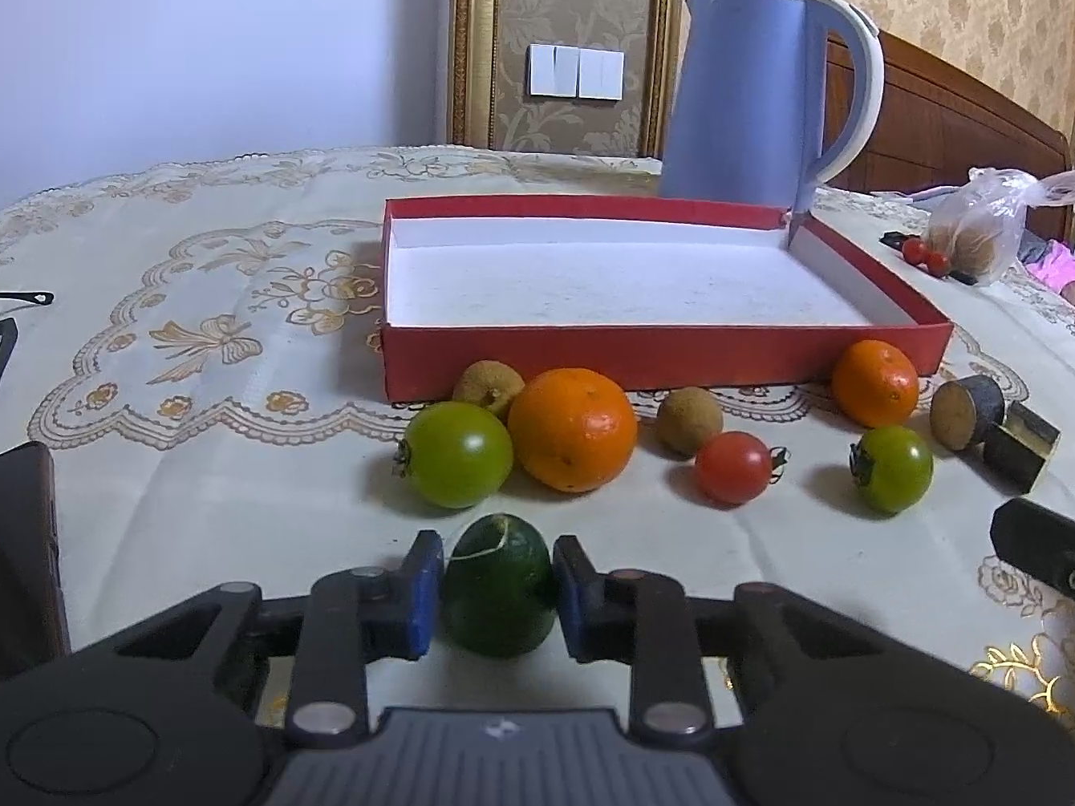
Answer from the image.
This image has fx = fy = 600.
width (the green tomato @ (458, 454)) (centimeters): 3.5
the small orange z distance from camera (centimeters): 22.9
closer to viewer the red tomato @ (735, 468) vs the red box: red tomato
the small orange @ (875, 384) distance from the blue kettle @ (759, 95) (centimeters): 31.3
more remote of the plastic bag and the dark green fruit: plastic bag
